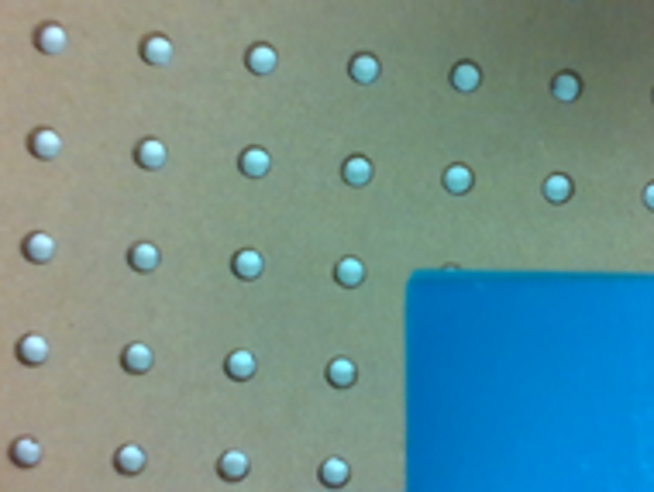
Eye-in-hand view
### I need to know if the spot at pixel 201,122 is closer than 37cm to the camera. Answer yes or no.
Yes.

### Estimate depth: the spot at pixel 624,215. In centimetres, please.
Roughly 26.0cm.

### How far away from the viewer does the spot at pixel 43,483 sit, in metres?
About 0.270m.

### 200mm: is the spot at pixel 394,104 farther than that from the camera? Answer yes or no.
Yes.

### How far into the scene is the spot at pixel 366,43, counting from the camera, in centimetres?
26.1cm from the camera.

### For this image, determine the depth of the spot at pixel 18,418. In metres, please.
0.270m.

